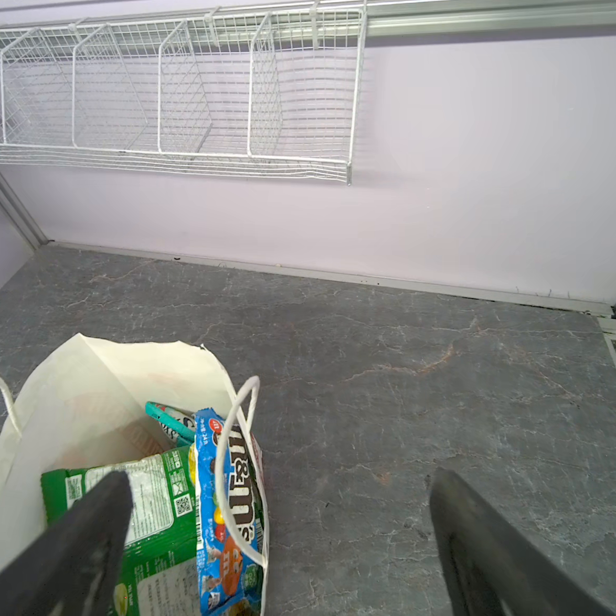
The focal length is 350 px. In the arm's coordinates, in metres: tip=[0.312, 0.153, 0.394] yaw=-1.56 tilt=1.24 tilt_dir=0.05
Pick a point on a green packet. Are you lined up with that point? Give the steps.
Green packet: pixel (152, 510)
Where the gripper would land if lowered straight down: (317, 611)
Gap right in the picture: about -0.116 m
Gap up in the picture: about 0.045 m
Picture right, in the arm's axes = (cos(yaw), sin(yaw)) = (cos(-1.56), sin(-1.56)) = (0.011, -1.000)
Picture up, in the arm's axes = (-sin(yaw), cos(yaw)) = (1.000, 0.011)
Move = gap right * picture right + gap up * picture up = -0.116 * (0.011, -1.000) + 0.045 * (1.000, 0.011) = (0.044, 0.116) m
Goal = tip + move = (0.312, 0.153) + (0.044, 0.116) = (0.356, 0.269) m
Length of the move = sqrt(0.044^2 + 0.116^2) = 0.124 m
Lined up (within 0.02 m)? 0.124 >= 0.02, so no
